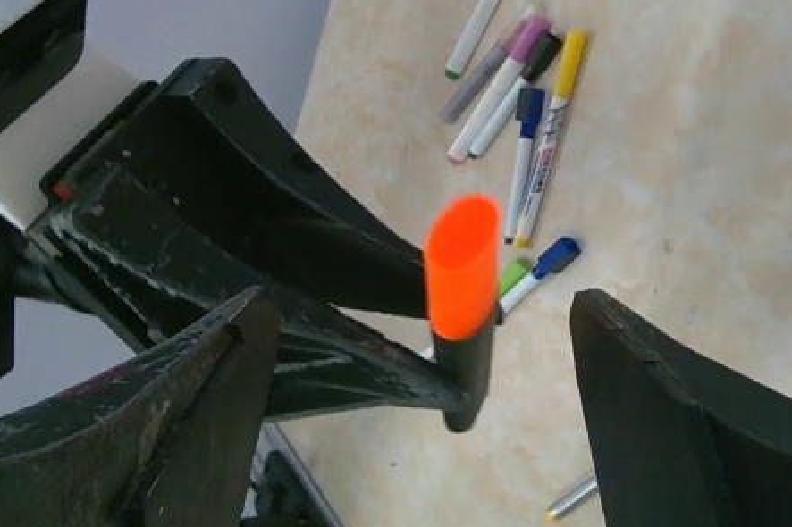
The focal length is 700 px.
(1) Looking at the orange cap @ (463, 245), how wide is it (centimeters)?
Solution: 1.8 centimetres.
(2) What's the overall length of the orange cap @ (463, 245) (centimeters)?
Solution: 3.9 centimetres.
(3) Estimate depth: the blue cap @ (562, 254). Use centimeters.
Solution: 41.7 centimetres.
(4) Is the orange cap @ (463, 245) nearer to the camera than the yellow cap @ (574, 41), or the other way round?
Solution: The orange cap.
